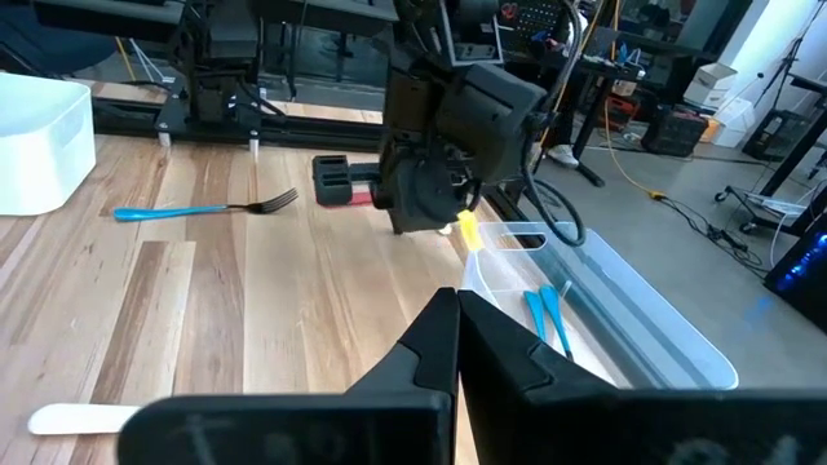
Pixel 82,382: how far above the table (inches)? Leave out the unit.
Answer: 0.0
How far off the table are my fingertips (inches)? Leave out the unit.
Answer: 8.0
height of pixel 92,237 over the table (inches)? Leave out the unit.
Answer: 0.0
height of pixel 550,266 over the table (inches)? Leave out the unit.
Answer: 1.3
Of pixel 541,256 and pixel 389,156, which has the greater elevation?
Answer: pixel 389,156
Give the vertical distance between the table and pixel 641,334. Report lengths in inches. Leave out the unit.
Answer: 1.8
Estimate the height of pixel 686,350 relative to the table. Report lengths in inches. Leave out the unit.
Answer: 2.8
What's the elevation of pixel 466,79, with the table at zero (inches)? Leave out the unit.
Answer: 8.2
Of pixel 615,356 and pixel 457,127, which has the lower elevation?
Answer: pixel 615,356
